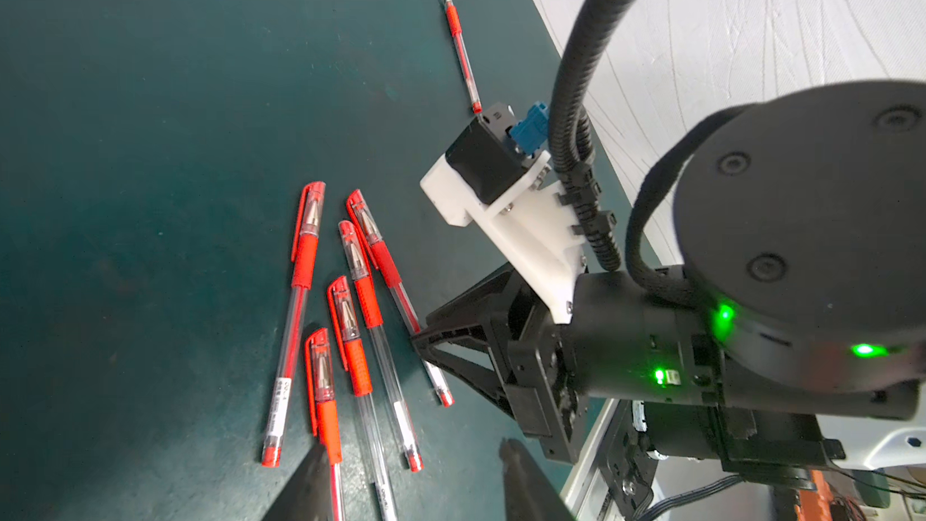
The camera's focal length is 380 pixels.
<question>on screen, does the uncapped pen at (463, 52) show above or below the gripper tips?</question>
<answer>above</answer>
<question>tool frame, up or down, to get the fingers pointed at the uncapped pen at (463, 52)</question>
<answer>up</answer>
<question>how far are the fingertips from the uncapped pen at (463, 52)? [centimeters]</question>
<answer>37.5 cm</answer>
